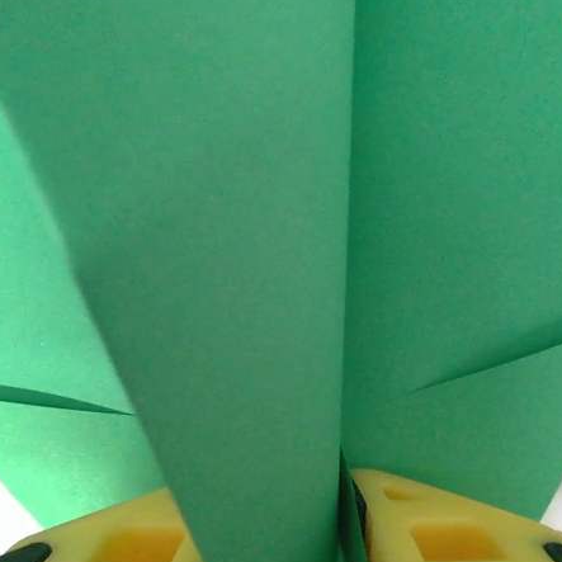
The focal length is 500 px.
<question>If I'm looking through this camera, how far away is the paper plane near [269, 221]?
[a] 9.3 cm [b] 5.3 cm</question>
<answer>b</answer>
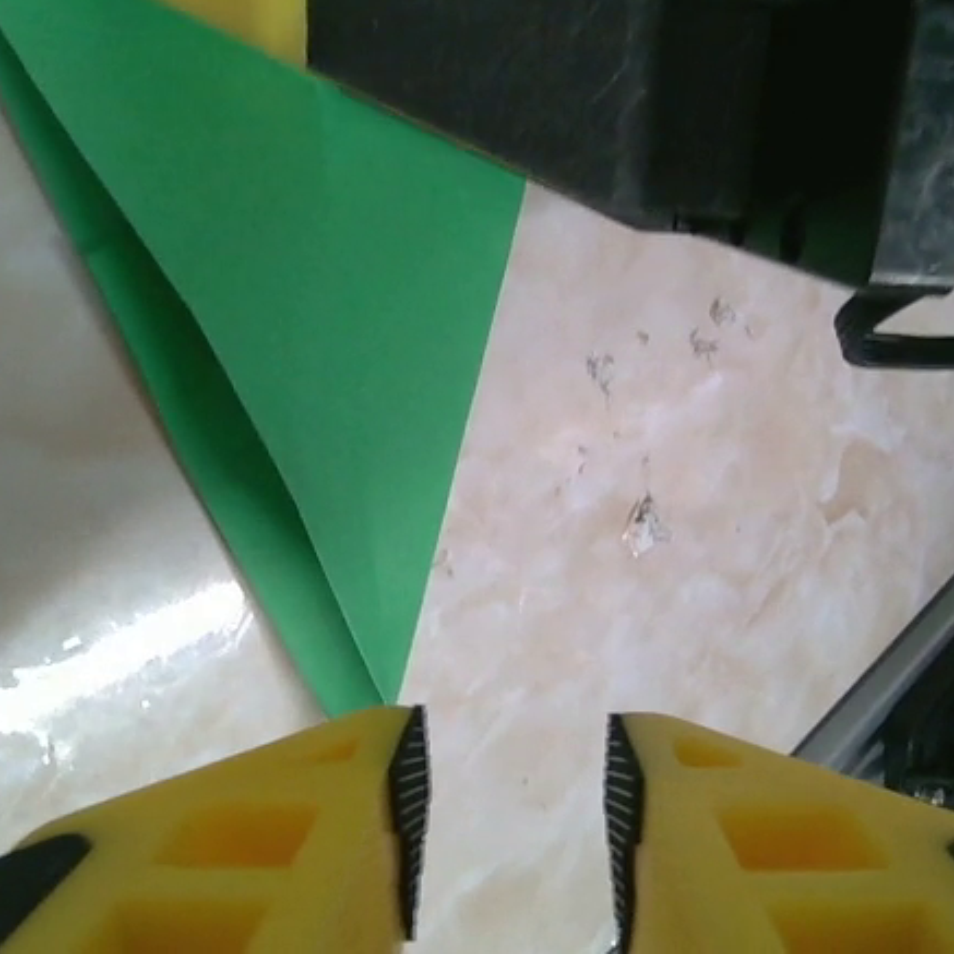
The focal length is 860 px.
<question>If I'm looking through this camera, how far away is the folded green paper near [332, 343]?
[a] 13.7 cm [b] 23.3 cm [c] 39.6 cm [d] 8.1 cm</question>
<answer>a</answer>
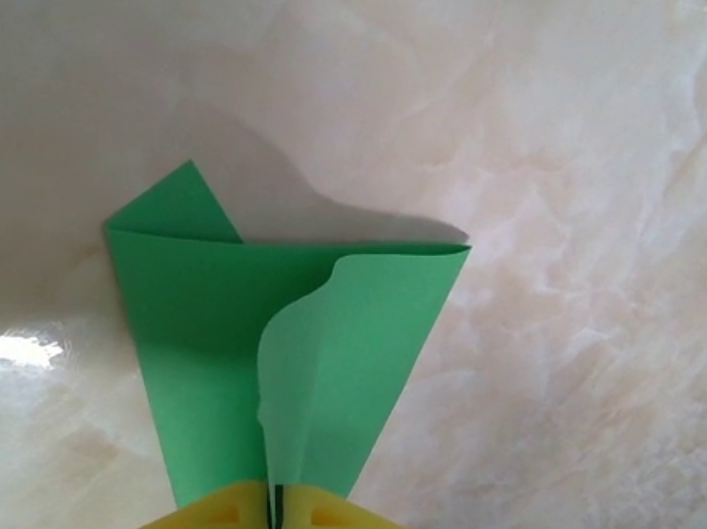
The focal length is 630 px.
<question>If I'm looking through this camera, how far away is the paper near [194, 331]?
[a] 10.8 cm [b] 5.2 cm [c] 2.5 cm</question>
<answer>a</answer>
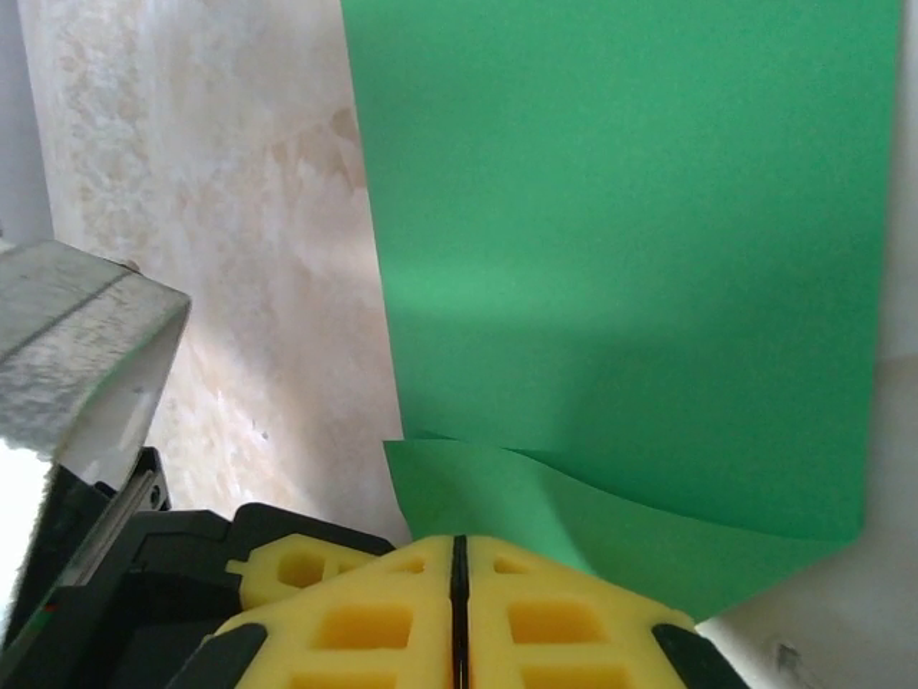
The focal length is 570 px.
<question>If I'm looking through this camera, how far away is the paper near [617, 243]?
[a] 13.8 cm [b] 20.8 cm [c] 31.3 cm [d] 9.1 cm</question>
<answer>d</answer>
